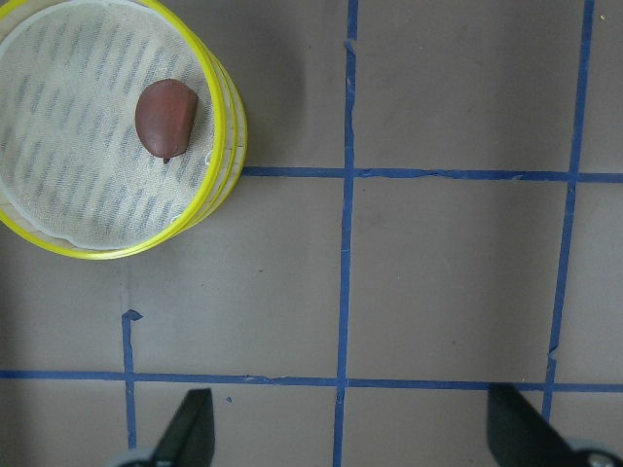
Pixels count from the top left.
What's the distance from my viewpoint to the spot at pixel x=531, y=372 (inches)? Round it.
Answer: 20
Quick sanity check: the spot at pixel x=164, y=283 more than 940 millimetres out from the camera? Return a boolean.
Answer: False
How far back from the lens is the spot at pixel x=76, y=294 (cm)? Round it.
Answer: 50
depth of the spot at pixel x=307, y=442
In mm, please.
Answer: 517
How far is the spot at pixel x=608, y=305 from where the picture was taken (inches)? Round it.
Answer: 19
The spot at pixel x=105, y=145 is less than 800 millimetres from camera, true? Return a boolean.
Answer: True
